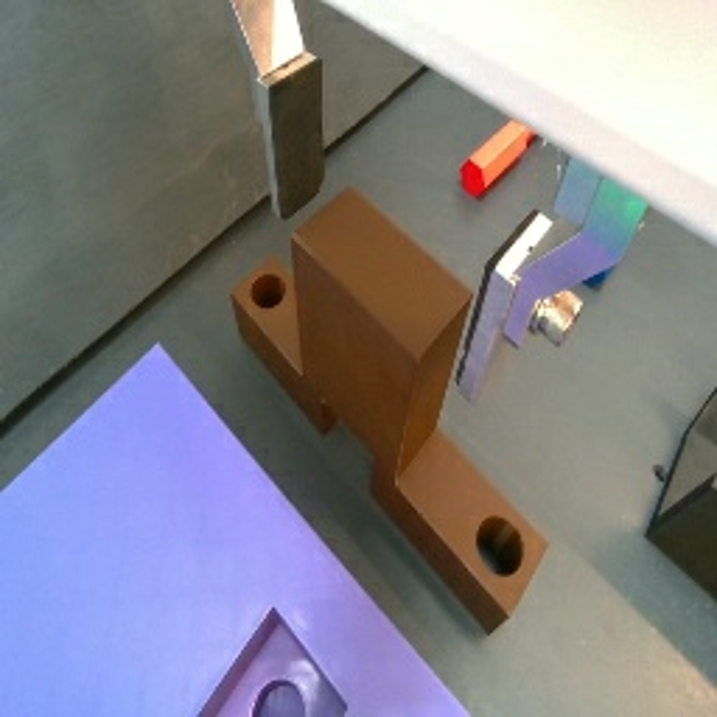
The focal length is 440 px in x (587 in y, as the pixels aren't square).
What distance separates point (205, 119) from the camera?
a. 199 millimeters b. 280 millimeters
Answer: b.
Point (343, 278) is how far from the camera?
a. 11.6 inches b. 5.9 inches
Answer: b.
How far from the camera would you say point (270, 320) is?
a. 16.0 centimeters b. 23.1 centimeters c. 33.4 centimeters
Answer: b.
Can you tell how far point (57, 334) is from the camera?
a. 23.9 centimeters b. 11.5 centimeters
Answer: a.
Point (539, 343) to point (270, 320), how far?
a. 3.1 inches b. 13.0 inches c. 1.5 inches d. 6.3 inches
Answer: d.
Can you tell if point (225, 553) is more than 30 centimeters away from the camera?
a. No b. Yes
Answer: a.
